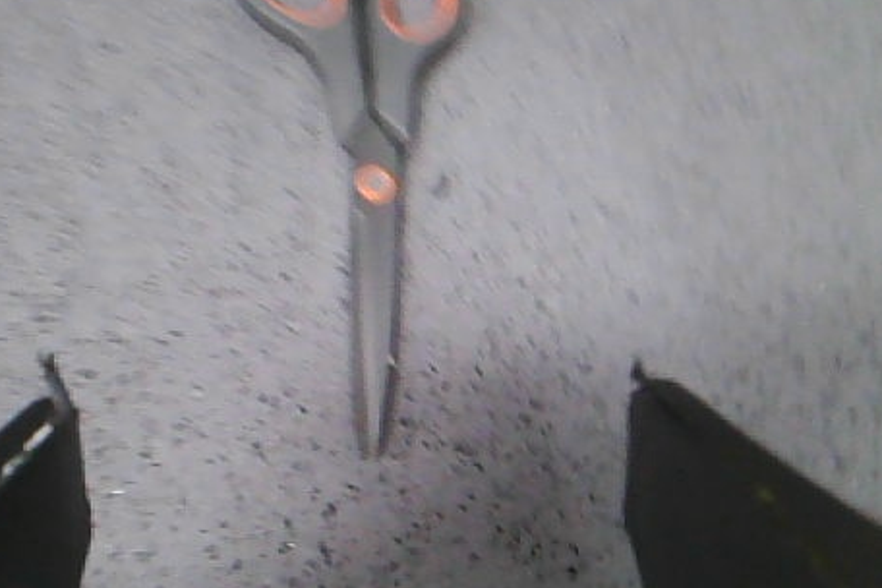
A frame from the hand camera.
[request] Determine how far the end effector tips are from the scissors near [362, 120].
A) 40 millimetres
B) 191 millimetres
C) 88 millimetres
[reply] B) 191 millimetres
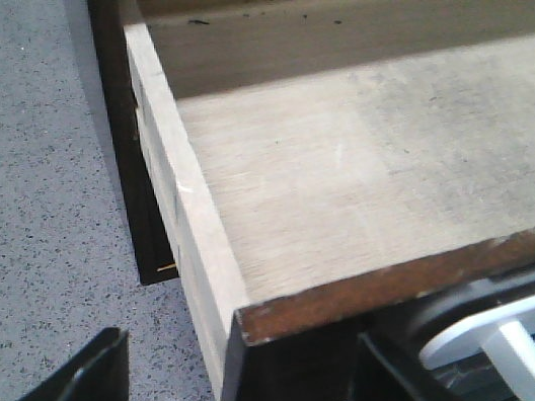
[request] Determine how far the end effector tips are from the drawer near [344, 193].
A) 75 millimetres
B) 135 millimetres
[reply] B) 135 millimetres
